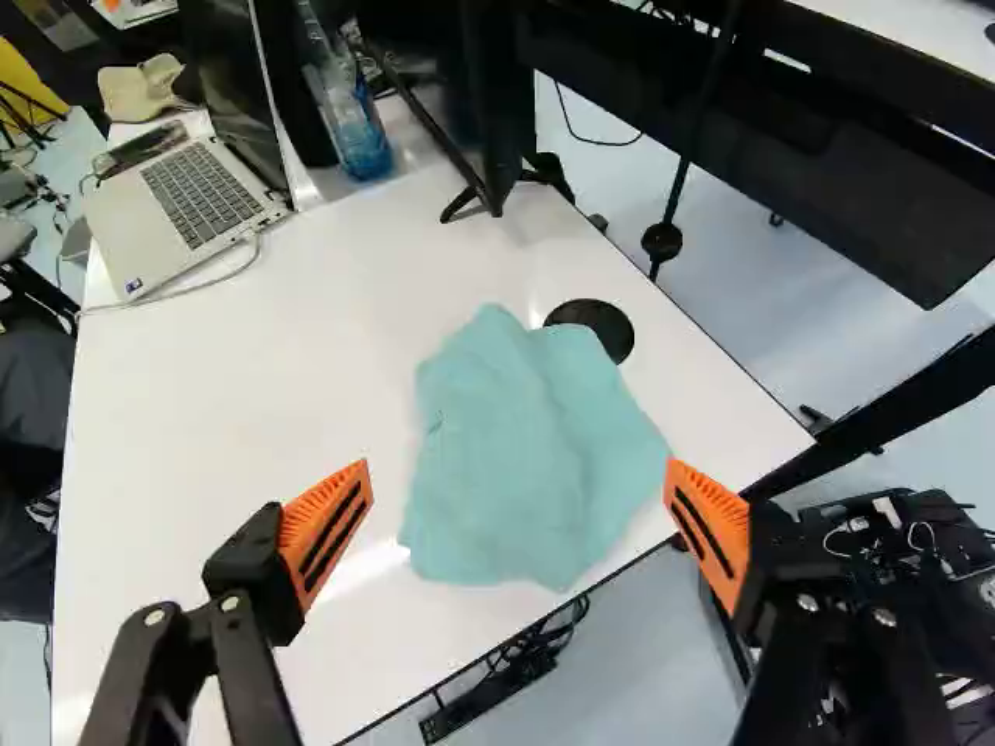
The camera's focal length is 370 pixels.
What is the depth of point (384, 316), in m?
0.393
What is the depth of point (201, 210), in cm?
50.8
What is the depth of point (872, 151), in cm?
28.2
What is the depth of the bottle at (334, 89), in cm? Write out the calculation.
Physical size ≈ 6.4 cm
Edges: (315, 97), (363, 78)
Apparent size = sqrt((363 - 315)^2 + (97 - 78)^2) = 52 px
Depth = focal length * physical size / apparent size = 370 * 6.4 / 52 = 45.5 cm
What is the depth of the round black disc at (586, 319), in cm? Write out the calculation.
Physical size ≈ 8.2 cm
Edges: (559, 305), (633, 343)
Apparent size = sqrt((633 - 559)^2 + (343 - 305)^2) = 83 px
Depth = focal length * physical size / apparent size = 370 * 8.2 / 83 = 36.6 cm
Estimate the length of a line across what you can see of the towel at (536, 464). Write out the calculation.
Physical size ≈ 20.9 cm
Edges: (524, 576), (552, 326)
Apparent size = sqrt((552 - 524)^2 + (576 - 326)^2) = 252 px
